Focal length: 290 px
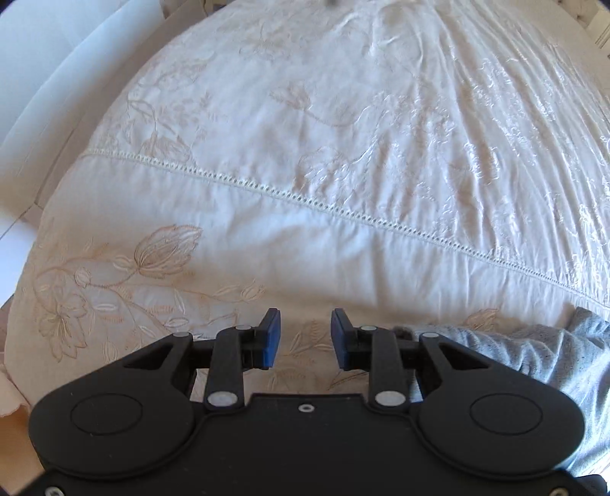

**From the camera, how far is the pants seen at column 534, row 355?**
0.143m

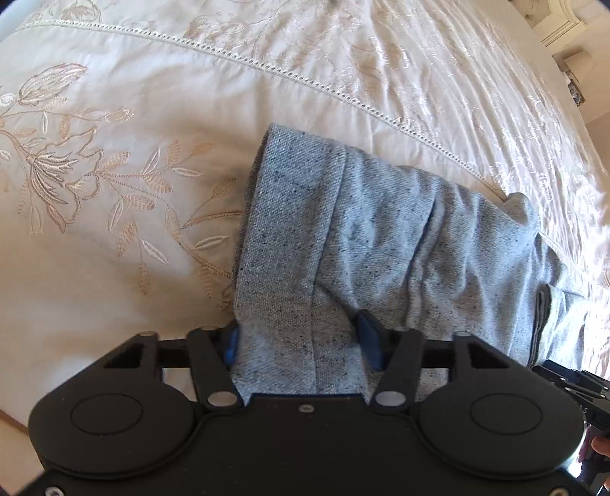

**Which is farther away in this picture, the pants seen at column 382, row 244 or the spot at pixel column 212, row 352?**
The pants seen at column 382, row 244

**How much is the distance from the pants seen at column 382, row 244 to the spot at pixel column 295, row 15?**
0.228m

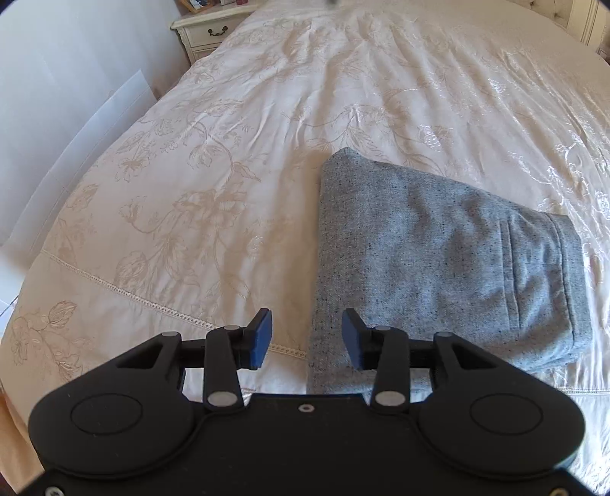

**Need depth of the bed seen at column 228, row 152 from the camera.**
0.354m

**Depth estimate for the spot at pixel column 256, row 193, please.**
0.319m

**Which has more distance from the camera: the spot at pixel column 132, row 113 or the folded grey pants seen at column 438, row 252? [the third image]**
The spot at pixel column 132, row 113

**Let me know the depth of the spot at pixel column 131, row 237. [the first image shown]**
0.195m

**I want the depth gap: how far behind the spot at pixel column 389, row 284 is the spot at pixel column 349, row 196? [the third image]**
0.043m

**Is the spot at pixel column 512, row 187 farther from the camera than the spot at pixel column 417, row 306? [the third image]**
Yep

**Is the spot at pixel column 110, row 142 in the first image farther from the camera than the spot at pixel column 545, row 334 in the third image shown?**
Yep

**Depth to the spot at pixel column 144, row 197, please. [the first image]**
0.206m

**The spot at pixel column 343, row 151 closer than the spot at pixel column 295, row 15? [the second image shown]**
Yep

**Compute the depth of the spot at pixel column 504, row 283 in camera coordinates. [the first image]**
0.224m

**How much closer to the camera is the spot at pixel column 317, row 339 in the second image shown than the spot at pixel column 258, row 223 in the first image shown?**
0.086m

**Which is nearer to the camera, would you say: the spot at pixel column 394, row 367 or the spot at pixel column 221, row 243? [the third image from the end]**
The spot at pixel column 394, row 367

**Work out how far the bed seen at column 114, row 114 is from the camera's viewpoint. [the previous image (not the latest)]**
0.126m

